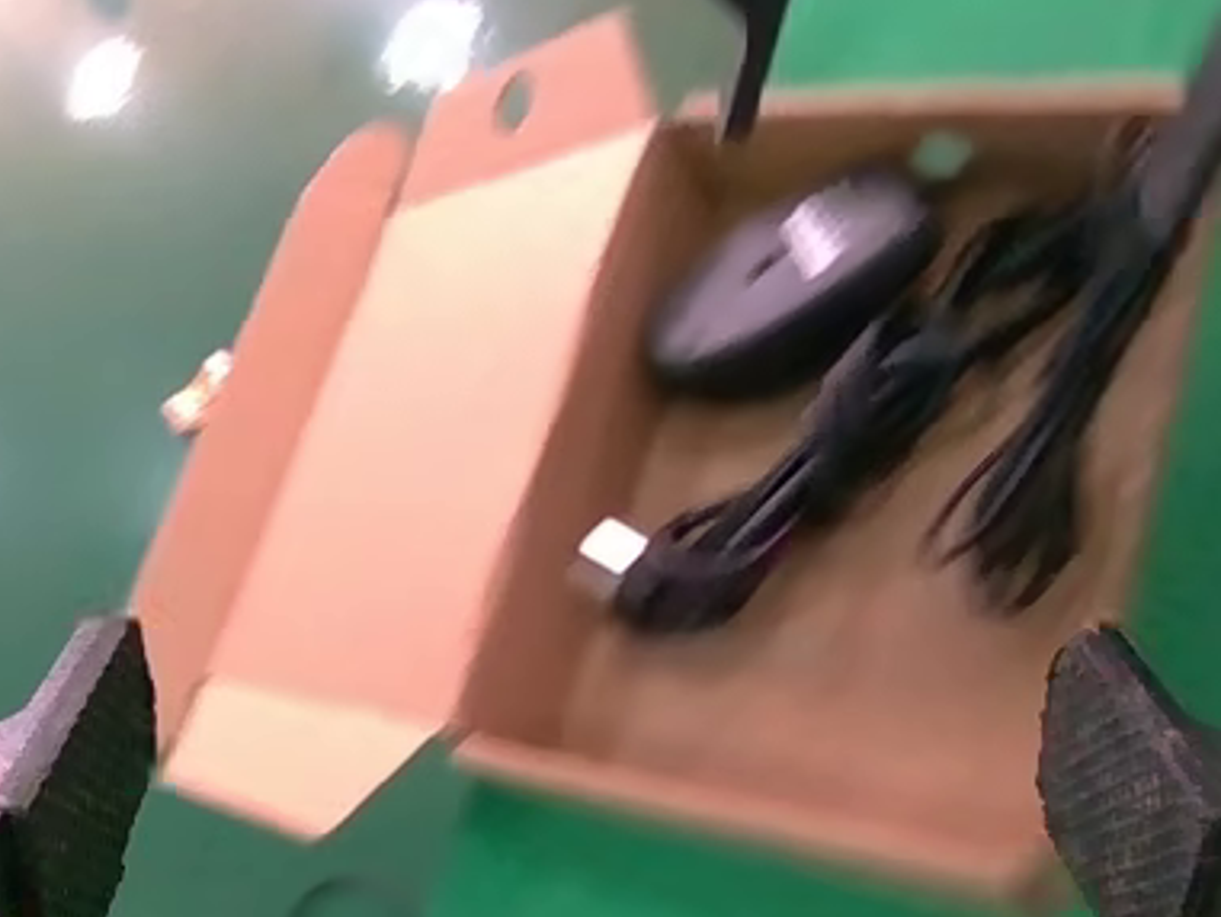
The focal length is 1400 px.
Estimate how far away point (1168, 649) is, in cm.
38.9
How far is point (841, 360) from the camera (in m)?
0.45
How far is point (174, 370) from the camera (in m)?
1.79
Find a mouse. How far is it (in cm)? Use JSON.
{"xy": [783, 277], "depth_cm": 46.0}
